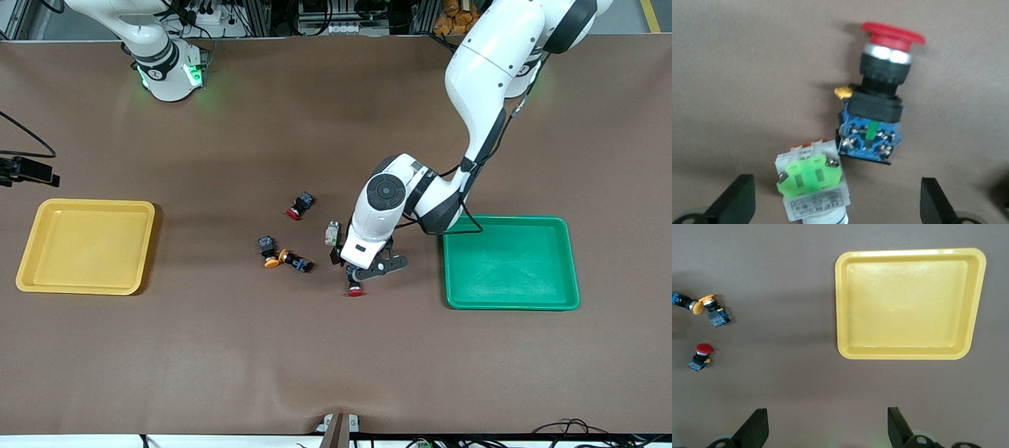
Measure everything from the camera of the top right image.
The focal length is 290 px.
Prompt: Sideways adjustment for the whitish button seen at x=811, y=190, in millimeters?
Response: left by 15 millimeters

